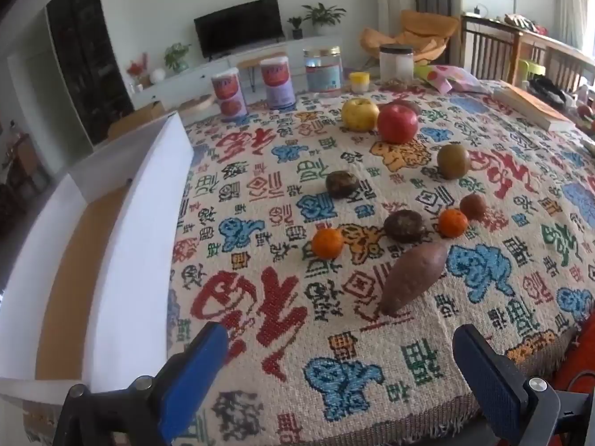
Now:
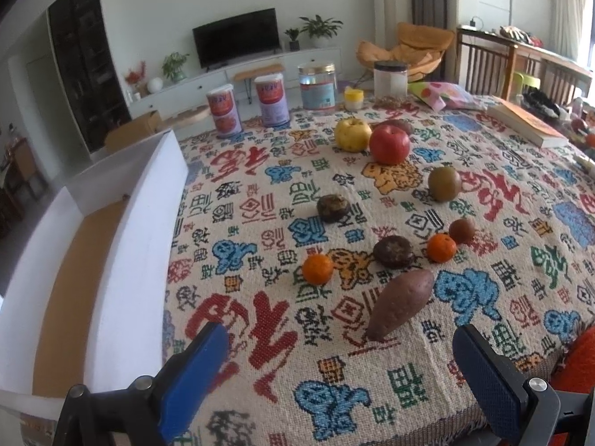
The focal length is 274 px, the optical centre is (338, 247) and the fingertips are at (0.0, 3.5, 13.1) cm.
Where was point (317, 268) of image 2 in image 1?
[327, 243]
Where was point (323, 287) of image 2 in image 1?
[333, 261]
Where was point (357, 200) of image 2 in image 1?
[366, 177]
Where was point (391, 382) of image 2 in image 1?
[405, 358]
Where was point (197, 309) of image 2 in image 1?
[202, 287]
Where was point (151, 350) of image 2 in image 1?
[155, 332]
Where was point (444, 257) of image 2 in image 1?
[456, 232]
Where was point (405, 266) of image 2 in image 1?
[416, 240]
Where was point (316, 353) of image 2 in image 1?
[327, 328]
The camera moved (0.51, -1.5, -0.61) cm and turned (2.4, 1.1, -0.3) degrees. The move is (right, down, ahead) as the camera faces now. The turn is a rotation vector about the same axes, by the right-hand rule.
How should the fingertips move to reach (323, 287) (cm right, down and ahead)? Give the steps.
Same point in image 1: (333, 261)
Lens distortion: small
Corrected for the turn = (333, 261) rotated by (-2.4, -1.1, 0.3) degrees = (328, 273)
Disparity in y = 273 - 287 = -14 px
Pixels from centre = 273 - 247 = 26 px
Depth = (focal length * move down - pixels from centre * move ahead) / disparity = (274 * (-1.5) - 26 * (-0.61)) / (-14) = (-411 - (-15.86)) / (-14) = -395.14 / (-14) = 28.2 cm
Right of the camera = (x - centre x) * depth / focal length = (323 - 338) * 28.2 / 274 = -1.5 cm
Down from the camera = (y - centre y) * depth / focal length = (287 - 247) * 28.2 / 274 = 4.1 cm
Offset = (right, down, depth) - fingertips = (-1.5, 4.1, 28.2) - (0.0, 3.5, 13.1) = (-1.5, 0.6, 15.1) cm
Between the fingers? no
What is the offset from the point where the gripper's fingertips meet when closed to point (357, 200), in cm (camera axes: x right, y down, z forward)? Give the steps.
Same point in image 1: (366, 177)
Lens distortion: too large to triangulate
Estimated depth ≈ 37.1 cm
Right of the camera = (x - centre x) * depth / focal length = (357 - 338) * 37.1 / 274 = 2.6 cm
Down from the camera = (y - centre y) * depth / focal length = (200 - 247) * 37.1 / 274 = -6.4 cm
Offset = (right, down, depth) - fingertips = (2.6, -6.4, 37.1) - (0.0, 3.5, 13.1) = (2.6, -9.9, 24.0) cm
Between the fingers? no
